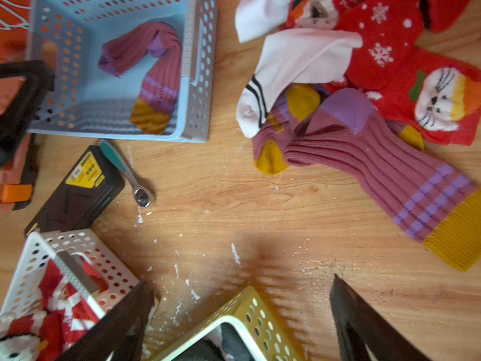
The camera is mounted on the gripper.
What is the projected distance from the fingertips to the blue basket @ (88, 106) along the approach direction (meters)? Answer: 0.333
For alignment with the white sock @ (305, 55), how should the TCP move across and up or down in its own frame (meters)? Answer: right 0.056 and up 0.097
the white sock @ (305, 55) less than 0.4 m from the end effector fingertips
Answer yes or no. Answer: yes
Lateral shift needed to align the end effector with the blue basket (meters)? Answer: left 0.294
